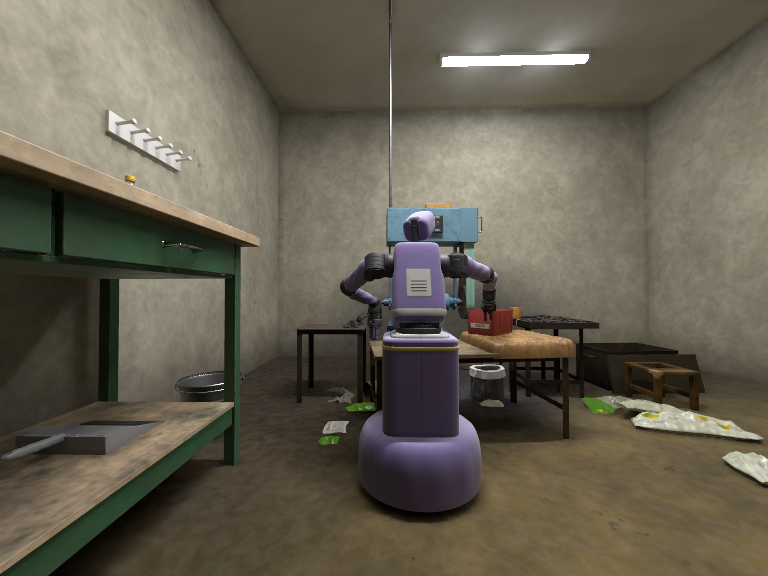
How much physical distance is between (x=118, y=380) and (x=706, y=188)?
4.263 meters

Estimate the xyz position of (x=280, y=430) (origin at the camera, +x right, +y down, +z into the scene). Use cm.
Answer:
(-50.4, 69.3, 153.2)

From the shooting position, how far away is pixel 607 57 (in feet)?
8.493

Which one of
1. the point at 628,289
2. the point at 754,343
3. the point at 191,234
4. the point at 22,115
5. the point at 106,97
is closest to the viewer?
the point at 191,234

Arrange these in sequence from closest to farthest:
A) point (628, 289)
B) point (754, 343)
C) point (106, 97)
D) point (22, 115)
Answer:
point (22, 115)
point (106, 97)
point (754, 343)
point (628, 289)

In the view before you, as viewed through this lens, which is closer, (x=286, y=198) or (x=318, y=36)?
(x=318, y=36)

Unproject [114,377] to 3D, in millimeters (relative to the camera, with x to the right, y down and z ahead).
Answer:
(-1078, 358, 1260)

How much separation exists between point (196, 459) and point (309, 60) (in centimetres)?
291.5

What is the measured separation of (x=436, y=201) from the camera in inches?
130.28

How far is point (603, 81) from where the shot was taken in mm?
2883

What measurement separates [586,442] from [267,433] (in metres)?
1.461

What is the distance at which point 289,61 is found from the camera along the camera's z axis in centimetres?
262.7

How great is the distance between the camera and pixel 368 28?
230.1 centimetres

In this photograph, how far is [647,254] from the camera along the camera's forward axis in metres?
3.249

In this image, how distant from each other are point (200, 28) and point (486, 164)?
102.93 inches

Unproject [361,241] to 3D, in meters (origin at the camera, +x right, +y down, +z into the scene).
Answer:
(-0.237, -0.490, 3.321)

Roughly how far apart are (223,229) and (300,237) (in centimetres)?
235.7

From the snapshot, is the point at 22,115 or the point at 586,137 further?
the point at 586,137

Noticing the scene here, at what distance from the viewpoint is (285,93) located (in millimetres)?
3048

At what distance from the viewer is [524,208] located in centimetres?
328.6

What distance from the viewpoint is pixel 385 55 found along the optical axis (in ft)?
8.407

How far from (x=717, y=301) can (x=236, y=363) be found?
3.549 m

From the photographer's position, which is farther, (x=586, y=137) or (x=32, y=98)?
(x=586, y=137)
